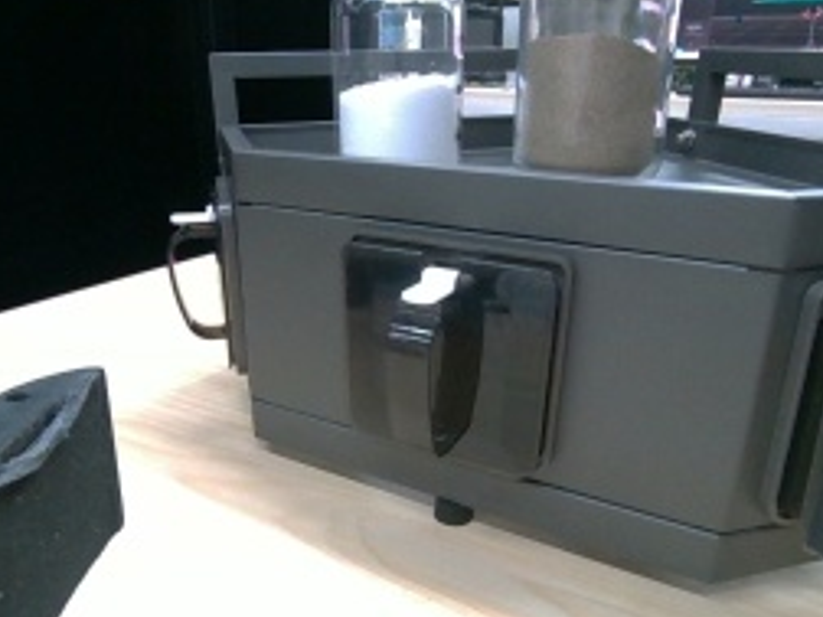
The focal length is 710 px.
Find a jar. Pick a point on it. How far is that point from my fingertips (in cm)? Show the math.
Where the fingertips would meet: at (447, 384), depth ≈ 11.2 cm
Jar: at (400, 1), depth ≈ 30.8 cm
Ahead = object depth − fingertip depth = 30.8 − 11.2 = 19.6 cm
Right of the fingertips ≈ -0.5 cm
Down from the fingertips ≈ -15.5 cm
Total distance = √(ahead² + right² + down²) = √(19.6² + (-0.5)² + (-15.5)²) = 25.0 cm
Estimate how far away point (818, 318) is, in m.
0.208
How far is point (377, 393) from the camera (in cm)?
28.0
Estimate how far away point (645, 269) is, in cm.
22.6
